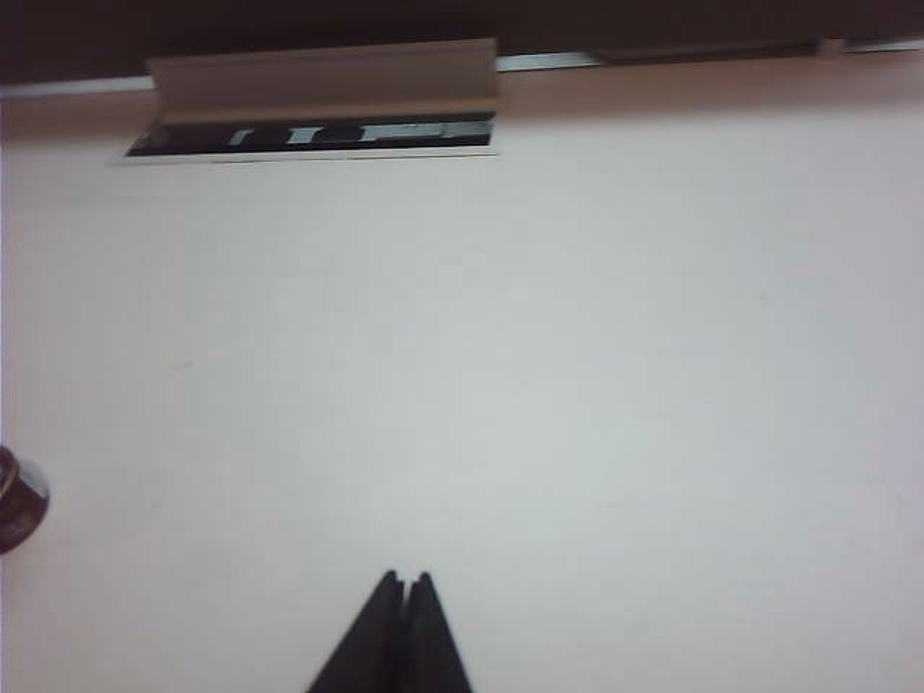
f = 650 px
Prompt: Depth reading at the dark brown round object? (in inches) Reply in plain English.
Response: The dark brown round object is at a depth of 14.6 in.

